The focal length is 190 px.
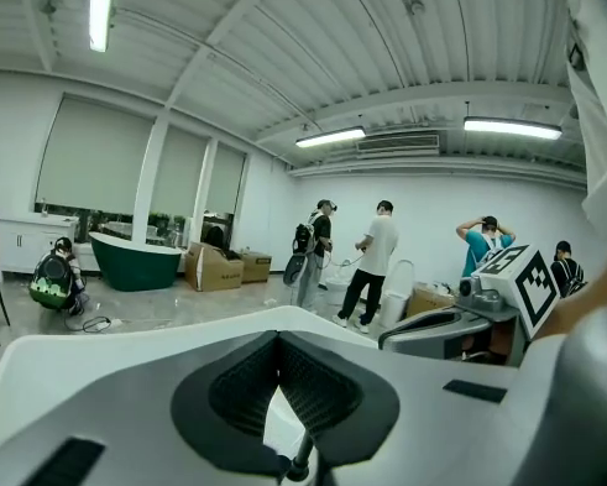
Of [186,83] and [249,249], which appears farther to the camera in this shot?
[249,249]

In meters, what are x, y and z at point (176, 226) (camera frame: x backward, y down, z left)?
(-2.714, -0.277, 2.147)

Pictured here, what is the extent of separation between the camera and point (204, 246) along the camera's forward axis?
2.346 m

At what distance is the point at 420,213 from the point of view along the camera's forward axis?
2943mm

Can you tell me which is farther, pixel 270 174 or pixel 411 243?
pixel 270 174

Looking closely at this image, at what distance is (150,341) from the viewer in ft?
1.736

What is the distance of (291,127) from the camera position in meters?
2.626

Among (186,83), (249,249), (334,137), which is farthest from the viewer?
(249,249)

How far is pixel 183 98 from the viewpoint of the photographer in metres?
2.002

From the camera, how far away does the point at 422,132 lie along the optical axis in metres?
2.191

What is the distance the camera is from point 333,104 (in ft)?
7.136

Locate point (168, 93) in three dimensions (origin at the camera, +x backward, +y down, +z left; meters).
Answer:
(-1.818, -2.195, 1.855)

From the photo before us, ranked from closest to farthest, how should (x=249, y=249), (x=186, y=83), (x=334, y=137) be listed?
1. (x=186, y=83)
2. (x=334, y=137)
3. (x=249, y=249)

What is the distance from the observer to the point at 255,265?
322.3 centimetres

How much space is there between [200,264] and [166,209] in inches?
47.11

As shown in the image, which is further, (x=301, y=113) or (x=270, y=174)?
(x=270, y=174)

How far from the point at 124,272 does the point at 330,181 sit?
13.001ft

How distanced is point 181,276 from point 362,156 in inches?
146.77

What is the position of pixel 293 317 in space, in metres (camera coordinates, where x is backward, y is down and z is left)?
(-1.191, 0.493, 0.058)

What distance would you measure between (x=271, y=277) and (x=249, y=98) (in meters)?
3.330

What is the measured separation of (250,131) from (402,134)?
99.61 inches

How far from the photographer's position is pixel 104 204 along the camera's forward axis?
1.742 metres

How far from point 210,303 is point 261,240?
6.668 ft
